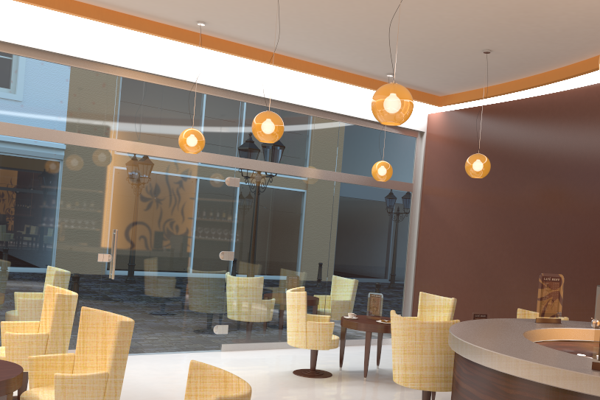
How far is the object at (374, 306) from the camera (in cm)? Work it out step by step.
Edges: (376, 292), (374, 316)
Physical size ≈ 30.4 cm
Size in pixels = √((376 − 374)² + (316 − 292)²) = 24 px
Focal length ≈ 650 px
Distance from the camera = focal length × physical size ÷ size in pixels = 650 × 30.4 ÷ 24 = 823.3 cm
